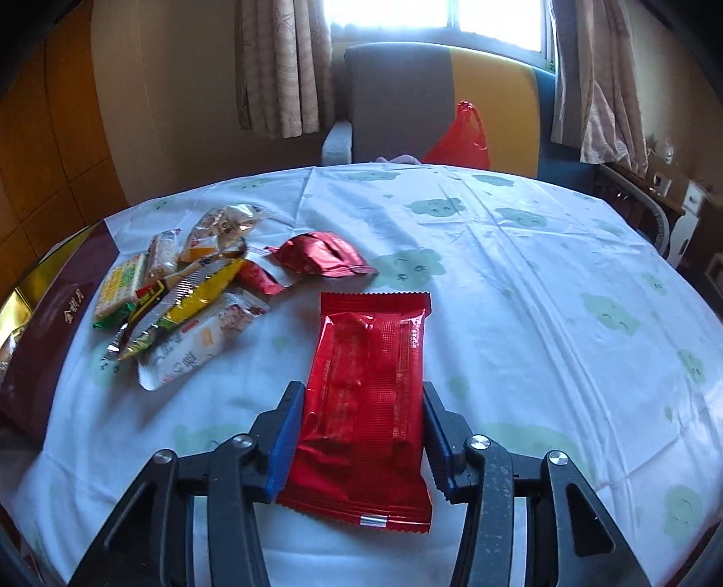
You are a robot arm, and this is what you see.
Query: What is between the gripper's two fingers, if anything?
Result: A shiny red sealed packet is between the gripper's fingers.
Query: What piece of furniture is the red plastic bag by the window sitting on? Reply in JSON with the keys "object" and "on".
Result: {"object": "red plastic bag", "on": "chair"}
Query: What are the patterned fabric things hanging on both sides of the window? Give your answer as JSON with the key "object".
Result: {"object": "curtains"}
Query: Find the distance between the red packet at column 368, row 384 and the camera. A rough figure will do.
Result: 0.11 m
